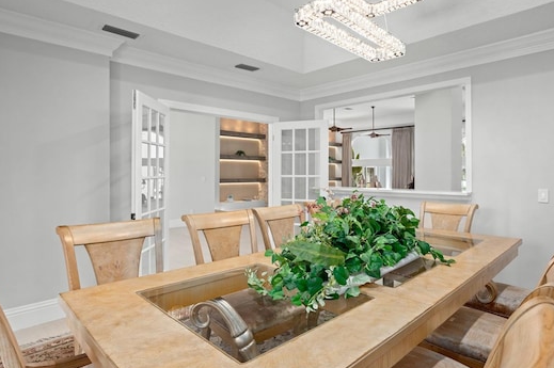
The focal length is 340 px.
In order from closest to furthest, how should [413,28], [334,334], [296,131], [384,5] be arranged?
[334,334]
[384,5]
[413,28]
[296,131]

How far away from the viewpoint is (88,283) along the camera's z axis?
125 inches

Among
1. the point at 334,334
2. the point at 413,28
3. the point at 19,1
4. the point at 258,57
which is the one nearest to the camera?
the point at 334,334

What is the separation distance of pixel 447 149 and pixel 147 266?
13.6 feet

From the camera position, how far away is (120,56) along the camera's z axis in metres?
3.38

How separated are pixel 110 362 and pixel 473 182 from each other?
11.3 ft

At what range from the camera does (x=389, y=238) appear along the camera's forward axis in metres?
1.51

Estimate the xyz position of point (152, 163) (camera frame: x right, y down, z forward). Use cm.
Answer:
(-119, -20, 335)

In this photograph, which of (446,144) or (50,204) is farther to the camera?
(446,144)

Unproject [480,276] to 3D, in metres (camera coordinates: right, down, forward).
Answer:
(0.94, 0.43, 1.51)

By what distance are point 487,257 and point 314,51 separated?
2.99 metres

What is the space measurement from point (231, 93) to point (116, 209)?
1884mm

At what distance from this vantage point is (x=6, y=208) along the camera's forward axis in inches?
111

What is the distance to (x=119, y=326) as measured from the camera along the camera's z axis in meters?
1.06

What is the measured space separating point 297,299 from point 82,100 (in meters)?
2.86

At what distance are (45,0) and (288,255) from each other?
102 inches

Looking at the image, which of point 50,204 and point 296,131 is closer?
point 50,204

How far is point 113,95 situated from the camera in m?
3.38

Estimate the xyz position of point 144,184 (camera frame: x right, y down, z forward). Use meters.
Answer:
(-1.20, 0.00, 3.19)

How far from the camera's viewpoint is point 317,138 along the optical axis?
15.0ft

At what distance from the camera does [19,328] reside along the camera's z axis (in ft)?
9.35

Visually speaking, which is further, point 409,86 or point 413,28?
point 409,86

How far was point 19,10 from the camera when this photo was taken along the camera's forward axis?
106 inches
